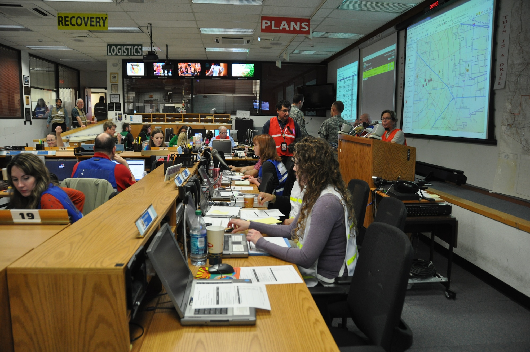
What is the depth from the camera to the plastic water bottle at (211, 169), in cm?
413.3
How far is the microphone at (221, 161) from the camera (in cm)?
380.1
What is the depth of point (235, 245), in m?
1.977
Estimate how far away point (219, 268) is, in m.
1.646
